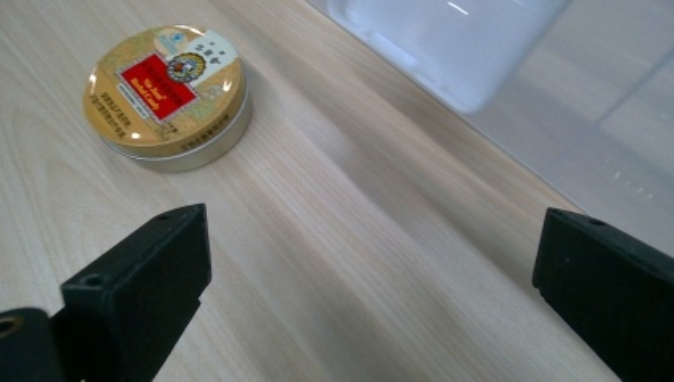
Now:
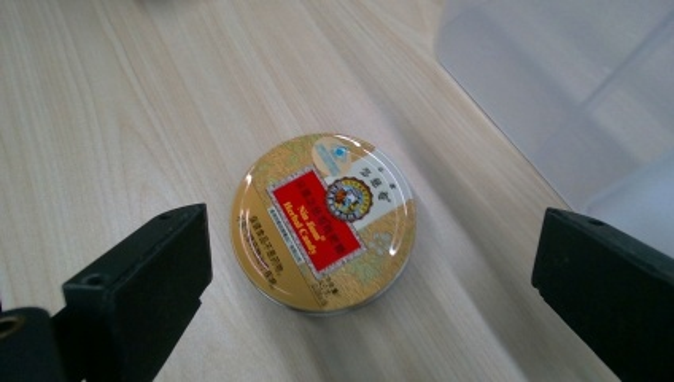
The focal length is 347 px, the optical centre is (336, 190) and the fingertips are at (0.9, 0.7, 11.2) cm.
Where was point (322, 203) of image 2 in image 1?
[163, 74]
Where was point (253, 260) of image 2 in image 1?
[105, 123]
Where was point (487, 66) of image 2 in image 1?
out of view
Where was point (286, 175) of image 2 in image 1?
[132, 60]
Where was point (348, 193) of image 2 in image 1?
[185, 63]
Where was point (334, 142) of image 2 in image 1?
[173, 31]
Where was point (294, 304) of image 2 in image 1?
[141, 144]
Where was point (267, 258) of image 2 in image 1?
[117, 119]
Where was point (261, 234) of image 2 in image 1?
[111, 104]
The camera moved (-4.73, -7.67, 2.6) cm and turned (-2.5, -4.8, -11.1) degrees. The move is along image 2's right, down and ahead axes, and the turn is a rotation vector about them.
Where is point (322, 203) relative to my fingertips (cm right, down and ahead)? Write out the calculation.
In image 1: (163, 74)
Lens distortion: small
Corrected for the turn = (163, 74) rotated by (2.5, 4.8, 11.1) degrees = (221, 33)
Disparity in y = 33 - 203 = -170 px
Pixels from centre = 33 - 190 = -157 px
Depth = (focal length * move down - pixels from centre * move ahead) / disparity = (347 * (-7.67) - (-157) * 2.6) / (-170) = (-2661.49 - (-408.2)) / (-170) = -2253.29 / (-170) = 13.3 cm
Right of the camera = (x - centre x) * depth / focal length = (322 - 336) * 13.3 / 347 = -0.5 cm
Down from the camera = (y - centre y) * depth / focal length = (203 - 190) * 13.3 / 347 = 0.5 cm
From the fingertips = (right, down, depth) - fingertips = (-0.5, 0.5, 13.3) - (0.9, 0.7, 11.2) = (-1.4, -0.2, 2.1) cm
Is that point where the fingertips would close? no
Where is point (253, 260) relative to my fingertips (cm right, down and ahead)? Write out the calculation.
In image 1: (105, 123)
Lens distortion: small
Corrected for the turn = (105, 123) rotated by (2.5, 4.8, 11.1) degrees = (160, 72)
Disparity in y = 72 - 260 = -188 px
Pixels from centre = 72 - 190 = -118 px
Depth = (focal length * move down - pixels from centre * move ahead) / disparity = (347 * (-7.67) - (-118) * 2.6) / (-188) = (-2661.49 - (-306.8)) / (-188) = -2354.69 / (-188) = 12.5 cm
Right of the camera = (x - centre x) * depth / focal length = (253 - 336) * 12.5 / 347 = -3.0 cm
Down from the camera = (y - centre y) * depth / focal length = (260 - 190) * 12.5 / 347 = 2.5 cm
From the fingertips = (right, down, depth) - fingertips = (-3.0, 2.5, 12.5) - (0.9, 0.7, 11.2) = (-3.9, 1.8, 1.3) cm
Is that point where the fingertips would close? no
